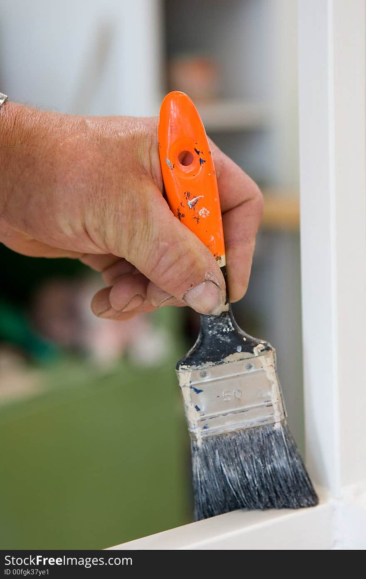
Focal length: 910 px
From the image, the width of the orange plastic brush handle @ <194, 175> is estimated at twenty-six millimetres.
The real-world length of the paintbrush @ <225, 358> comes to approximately two hundred twenty-one millimetres.
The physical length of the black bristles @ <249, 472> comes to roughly fifty-nine millimetres.
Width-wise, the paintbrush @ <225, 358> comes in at fifty millimetres.
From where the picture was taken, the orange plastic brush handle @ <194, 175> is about four hundred sixty-six millimetres away.
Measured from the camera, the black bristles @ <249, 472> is four hundred seventy-six millimetres away.
